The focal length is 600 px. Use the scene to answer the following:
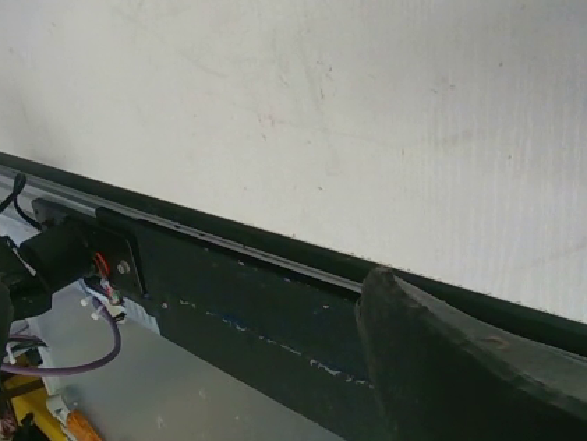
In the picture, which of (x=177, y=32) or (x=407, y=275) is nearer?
(x=407, y=275)

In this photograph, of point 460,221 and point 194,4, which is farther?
point 194,4

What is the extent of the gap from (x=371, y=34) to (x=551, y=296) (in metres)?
0.150

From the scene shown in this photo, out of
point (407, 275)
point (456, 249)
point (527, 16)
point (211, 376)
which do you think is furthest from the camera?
point (211, 376)

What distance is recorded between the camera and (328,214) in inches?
14.74

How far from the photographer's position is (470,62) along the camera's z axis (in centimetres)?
28.0

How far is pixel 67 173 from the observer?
59.5cm

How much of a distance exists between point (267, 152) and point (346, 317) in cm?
12.0

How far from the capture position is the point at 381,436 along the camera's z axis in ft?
1.421

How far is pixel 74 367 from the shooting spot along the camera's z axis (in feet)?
2.491

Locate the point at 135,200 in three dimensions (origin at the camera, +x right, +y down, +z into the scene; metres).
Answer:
(-0.142, -0.018, 0.525)

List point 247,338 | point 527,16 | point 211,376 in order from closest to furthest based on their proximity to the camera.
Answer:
1. point 527,16
2. point 247,338
3. point 211,376

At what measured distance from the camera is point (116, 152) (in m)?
0.505

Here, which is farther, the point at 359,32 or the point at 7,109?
the point at 7,109

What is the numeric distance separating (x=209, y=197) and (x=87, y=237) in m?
0.222

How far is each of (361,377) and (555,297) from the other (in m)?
0.156

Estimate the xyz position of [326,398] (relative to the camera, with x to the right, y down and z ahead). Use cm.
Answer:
(2.2, 13.1, 45.7)

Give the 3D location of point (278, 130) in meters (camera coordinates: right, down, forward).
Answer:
(-0.011, -0.055, 0.371)

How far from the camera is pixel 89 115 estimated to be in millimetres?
506

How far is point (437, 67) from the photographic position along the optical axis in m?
0.291

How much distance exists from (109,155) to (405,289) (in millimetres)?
431

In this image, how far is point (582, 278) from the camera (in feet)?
0.958

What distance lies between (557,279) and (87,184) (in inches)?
16.93
